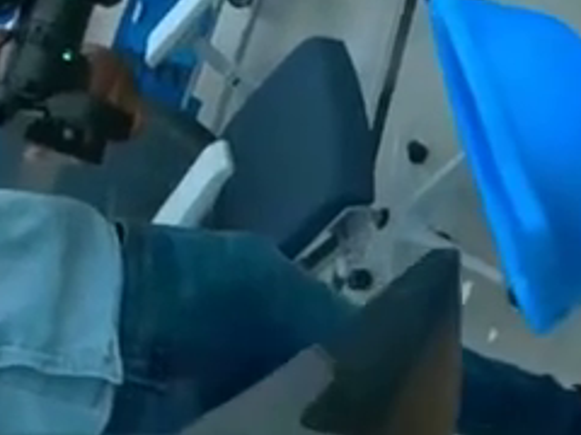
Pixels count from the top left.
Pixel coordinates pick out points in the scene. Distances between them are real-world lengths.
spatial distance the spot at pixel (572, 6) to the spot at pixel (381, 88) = 3 feet.
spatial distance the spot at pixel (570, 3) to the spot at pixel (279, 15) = 6 feet.
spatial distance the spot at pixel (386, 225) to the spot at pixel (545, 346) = 2 feet.
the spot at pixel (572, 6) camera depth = 6 feet.
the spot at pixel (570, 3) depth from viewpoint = 6 feet.
